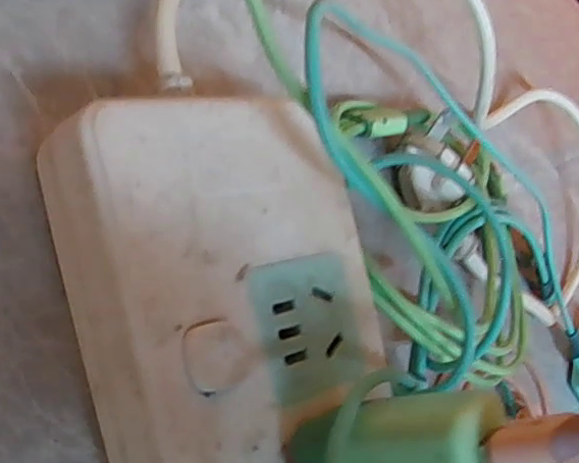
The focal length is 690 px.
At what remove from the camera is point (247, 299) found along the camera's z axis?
15.9 cm

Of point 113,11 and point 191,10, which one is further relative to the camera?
point 191,10

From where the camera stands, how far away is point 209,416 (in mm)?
145

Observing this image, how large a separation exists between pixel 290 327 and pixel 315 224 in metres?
0.030

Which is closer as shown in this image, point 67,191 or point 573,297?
point 67,191

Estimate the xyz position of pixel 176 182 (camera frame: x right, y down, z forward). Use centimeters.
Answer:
(-2.5, -1.1, 15.3)

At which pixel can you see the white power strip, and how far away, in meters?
(157, 280), 0.143 meters

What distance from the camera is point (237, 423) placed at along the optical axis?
5.86 inches

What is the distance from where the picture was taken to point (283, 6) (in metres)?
0.245

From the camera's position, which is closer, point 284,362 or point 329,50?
point 284,362

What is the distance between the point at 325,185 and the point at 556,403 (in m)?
0.222

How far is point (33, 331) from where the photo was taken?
0.493 feet

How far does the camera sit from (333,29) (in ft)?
0.863

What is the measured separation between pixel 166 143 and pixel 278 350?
5.5 cm

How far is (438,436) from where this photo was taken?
0.425 feet

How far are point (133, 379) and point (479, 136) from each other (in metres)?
0.184

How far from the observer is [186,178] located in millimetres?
155

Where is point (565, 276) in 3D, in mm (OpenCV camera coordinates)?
(162, 20, 372)
